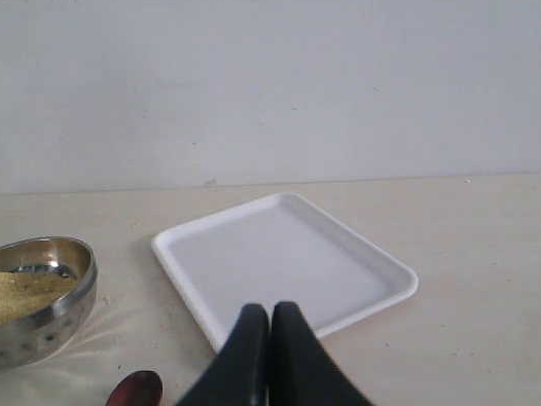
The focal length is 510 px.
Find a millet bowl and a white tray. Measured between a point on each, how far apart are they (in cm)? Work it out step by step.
Millet bowl: at (24, 340), depth ≈ 40.0 cm
White tray: at (271, 250), depth ≈ 55.2 cm
Gap in the image plane ≈ 20.1 cm
Depth gap = 55.2 - 40.0 = 15.2 cm
Distance = √(gap in the image plane² + depth gap²) = √(20.1² + 15.2²) = 25.2 cm
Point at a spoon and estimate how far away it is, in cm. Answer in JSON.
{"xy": [132, 405], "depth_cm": 37.4}
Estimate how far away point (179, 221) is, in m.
0.64
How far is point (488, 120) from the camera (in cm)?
61.9
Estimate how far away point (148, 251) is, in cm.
58.3
